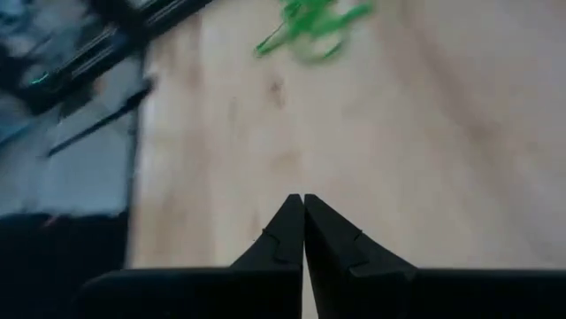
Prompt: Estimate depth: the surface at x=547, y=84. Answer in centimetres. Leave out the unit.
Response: 17.1

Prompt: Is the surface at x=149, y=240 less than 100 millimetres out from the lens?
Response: No.

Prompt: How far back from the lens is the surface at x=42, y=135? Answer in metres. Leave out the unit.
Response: 0.467

